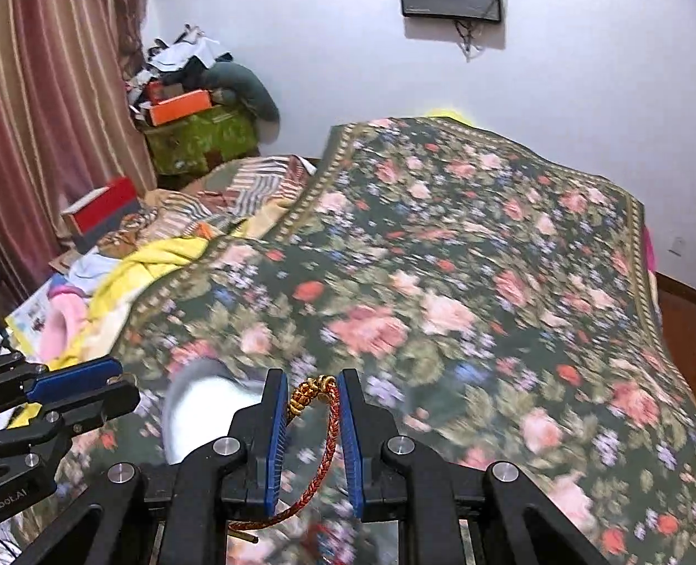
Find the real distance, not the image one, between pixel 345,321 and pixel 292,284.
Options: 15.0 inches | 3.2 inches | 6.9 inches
3.2 inches
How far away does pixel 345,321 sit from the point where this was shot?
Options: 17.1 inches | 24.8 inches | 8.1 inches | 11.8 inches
11.8 inches
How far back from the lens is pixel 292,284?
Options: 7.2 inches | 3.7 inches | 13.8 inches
13.8 inches
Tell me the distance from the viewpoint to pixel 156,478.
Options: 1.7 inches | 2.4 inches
2.4 inches
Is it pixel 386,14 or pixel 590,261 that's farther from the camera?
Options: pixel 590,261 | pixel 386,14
pixel 386,14
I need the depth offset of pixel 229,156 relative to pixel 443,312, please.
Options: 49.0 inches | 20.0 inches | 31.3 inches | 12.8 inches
49.0 inches
